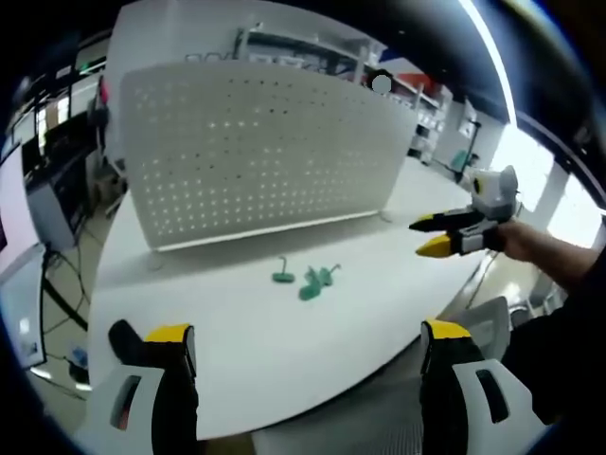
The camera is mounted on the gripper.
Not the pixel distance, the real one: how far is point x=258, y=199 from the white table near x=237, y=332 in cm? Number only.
26.8
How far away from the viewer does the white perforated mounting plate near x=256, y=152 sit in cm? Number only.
34.6
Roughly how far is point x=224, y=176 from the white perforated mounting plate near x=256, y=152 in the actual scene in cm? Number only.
7.5
